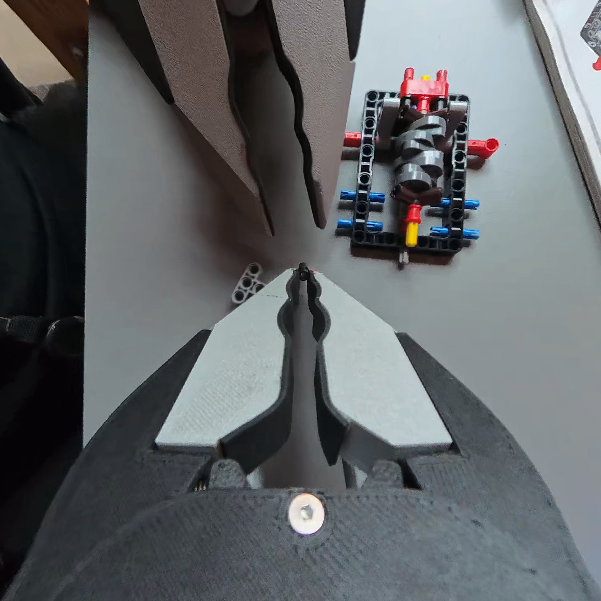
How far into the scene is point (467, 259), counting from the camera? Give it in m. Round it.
0.16 m
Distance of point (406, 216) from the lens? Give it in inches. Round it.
6 in
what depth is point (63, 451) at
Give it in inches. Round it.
10 in
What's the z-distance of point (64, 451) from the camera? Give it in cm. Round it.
26 cm
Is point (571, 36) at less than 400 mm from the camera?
yes
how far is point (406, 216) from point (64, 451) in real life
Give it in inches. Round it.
12 in
